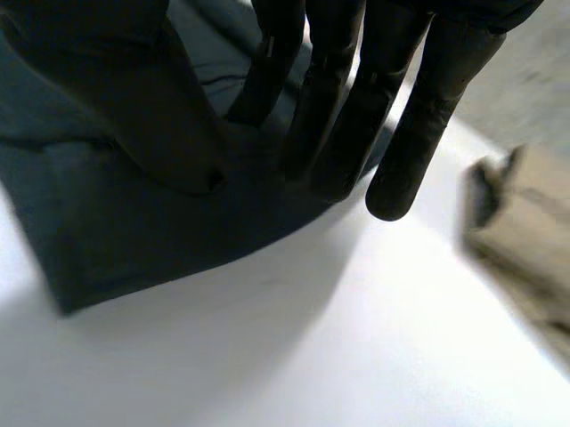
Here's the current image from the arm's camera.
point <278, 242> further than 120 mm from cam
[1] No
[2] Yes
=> [2] Yes
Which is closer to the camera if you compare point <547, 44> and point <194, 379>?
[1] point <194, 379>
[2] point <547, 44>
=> [1] point <194, 379>
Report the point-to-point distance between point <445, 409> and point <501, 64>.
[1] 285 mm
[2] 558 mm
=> [2] 558 mm
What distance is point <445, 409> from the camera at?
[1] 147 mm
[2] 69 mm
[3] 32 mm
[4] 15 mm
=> [1] 147 mm
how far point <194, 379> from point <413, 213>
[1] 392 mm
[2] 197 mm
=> [2] 197 mm
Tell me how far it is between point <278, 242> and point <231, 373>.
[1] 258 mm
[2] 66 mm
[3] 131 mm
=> [2] 66 mm
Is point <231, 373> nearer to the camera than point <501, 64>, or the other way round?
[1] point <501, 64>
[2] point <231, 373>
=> [2] point <231, 373>
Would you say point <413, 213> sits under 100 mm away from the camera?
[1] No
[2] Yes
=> [1] No
